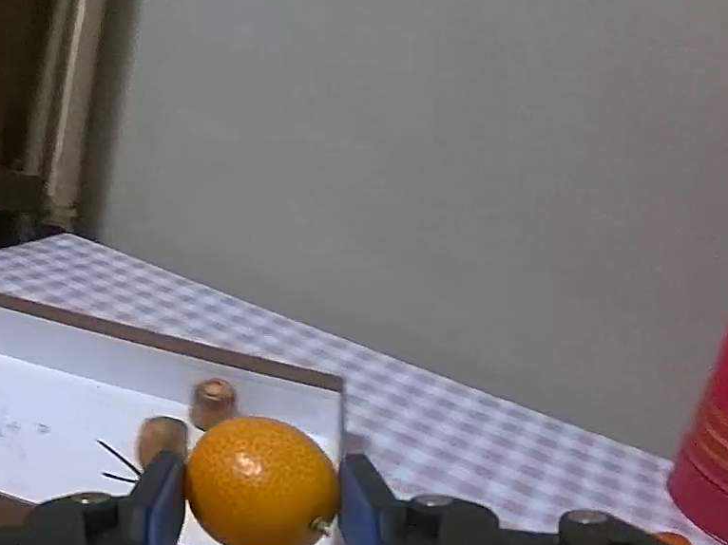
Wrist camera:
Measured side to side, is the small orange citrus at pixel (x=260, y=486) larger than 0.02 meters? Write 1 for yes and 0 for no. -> 1
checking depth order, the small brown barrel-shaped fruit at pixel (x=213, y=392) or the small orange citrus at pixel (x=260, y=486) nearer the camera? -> the small orange citrus
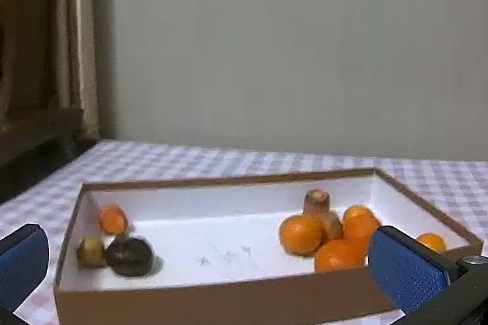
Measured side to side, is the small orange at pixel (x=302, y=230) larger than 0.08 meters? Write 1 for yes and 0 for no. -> 0
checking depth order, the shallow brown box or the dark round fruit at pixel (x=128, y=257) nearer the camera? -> the shallow brown box
